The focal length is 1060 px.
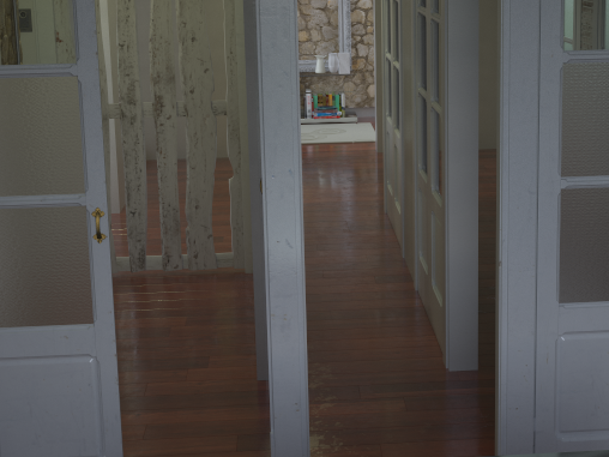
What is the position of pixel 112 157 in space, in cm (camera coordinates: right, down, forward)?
(-143, -53, 798)

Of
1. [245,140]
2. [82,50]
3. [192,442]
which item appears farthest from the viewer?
[245,140]

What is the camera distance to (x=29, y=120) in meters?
3.48

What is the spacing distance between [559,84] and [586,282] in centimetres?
71

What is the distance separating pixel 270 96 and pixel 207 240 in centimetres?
318

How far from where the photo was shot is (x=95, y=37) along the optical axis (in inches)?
134

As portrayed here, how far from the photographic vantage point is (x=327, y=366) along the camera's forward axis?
16.8 feet

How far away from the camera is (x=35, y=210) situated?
11.7 feet

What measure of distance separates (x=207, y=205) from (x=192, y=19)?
1126 millimetres

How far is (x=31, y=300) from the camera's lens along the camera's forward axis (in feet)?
12.0

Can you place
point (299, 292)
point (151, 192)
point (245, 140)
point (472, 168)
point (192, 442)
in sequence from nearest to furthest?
point (299, 292), point (192, 442), point (472, 168), point (245, 140), point (151, 192)

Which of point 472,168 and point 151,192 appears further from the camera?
point 151,192

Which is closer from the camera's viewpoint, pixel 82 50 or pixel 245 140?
pixel 82 50

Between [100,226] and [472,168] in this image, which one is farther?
[472,168]

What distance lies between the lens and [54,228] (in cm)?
358

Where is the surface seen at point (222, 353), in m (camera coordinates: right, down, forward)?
(-0.40, 0.61, 5.34)

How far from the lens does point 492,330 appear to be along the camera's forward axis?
550 cm

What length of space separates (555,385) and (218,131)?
6567 millimetres

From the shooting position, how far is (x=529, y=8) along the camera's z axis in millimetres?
3393

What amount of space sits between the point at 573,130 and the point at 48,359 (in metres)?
1.94

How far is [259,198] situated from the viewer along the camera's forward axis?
188 inches

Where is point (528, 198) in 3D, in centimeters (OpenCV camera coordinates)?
(76, -10, 356)

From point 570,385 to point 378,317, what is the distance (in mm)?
2046
